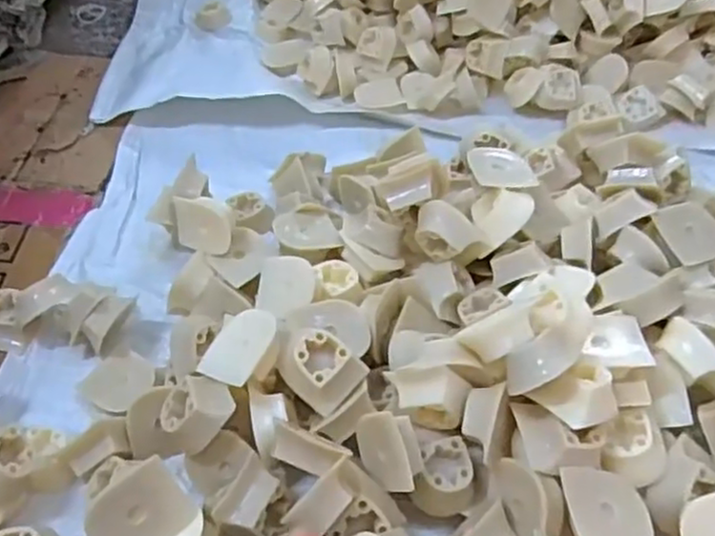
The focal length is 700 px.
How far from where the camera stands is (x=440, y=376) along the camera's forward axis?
1.309 ft

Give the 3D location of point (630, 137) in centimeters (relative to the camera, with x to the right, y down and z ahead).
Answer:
(19.7, -9.5, 52.2)

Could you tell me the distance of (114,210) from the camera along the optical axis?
579 mm

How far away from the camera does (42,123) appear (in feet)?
2.16

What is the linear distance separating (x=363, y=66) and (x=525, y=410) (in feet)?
1.46

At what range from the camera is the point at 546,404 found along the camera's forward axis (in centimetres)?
38.9

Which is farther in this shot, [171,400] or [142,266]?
[142,266]

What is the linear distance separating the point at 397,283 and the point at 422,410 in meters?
0.09

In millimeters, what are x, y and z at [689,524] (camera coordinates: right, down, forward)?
(165, 128, 371)

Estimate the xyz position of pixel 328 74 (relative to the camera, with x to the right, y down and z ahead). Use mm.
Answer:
(-29, -194, 693)

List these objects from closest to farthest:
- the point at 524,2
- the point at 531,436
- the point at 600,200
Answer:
the point at 531,436 < the point at 600,200 < the point at 524,2

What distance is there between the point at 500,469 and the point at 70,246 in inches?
14.69

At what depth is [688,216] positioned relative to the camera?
496mm

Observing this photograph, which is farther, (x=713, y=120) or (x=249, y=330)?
(x=713, y=120)

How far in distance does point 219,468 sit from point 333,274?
152 mm

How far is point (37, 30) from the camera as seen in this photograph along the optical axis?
26.82 inches

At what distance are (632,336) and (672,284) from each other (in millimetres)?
50

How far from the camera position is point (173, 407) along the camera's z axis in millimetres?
406

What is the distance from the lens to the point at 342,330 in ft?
1.45

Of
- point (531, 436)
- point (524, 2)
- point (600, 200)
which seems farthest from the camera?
point (524, 2)

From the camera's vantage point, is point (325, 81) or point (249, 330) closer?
point (249, 330)

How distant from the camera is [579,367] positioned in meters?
0.40

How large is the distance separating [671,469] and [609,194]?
0.21 meters
